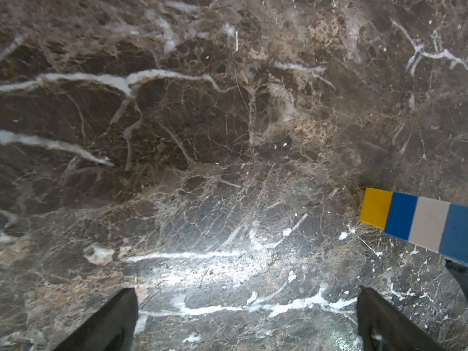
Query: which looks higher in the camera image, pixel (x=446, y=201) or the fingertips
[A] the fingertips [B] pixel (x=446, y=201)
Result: [B] pixel (x=446, y=201)
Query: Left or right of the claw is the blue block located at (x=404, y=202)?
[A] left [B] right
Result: [B] right
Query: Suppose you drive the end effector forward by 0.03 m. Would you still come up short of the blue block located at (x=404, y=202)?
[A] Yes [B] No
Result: [A] Yes
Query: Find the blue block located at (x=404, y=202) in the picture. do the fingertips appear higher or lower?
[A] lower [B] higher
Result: [A] lower
